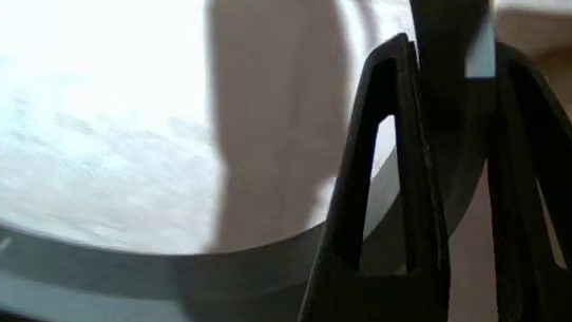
<question>Depth-wise, which is further back, the surface at (x=199, y=202) or the surface at (x=102, y=305)?</question>
<answer>The surface at (x=199, y=202) is the farther one.</answer>
<question>Depth-wise, which is further back, the surface at (x=109, y=197) or the surface at (x=116, y=38)?</question>
<answer>The surface at (x=109, y=197) is the farther one.</answer>
<question>Depth-wise, which is further back, the surface at (x=251, y=290) or the surface at (x=348, y=61)?</question>
<answer>The surface at (x=348, y=61) is the farther one.</answer>
<question>How far do you reckon the surface at (x=109, y=197) is from the surface at (x=343, y=46) (mm)?</question>
<answer>About 266 millimetres.</answer>
<question>If you measured straight from the surface at (x=199, y=202) to the surface at (x=251, y=290) with a ruler, what would you get (mm)?</question>
<answer>approx 505 millimetres</answer>
<question>Guess how far the surface at (x=343, y=46) is from the lens. [mm]</question>
<answer>That's 627 millimetres.</answer>
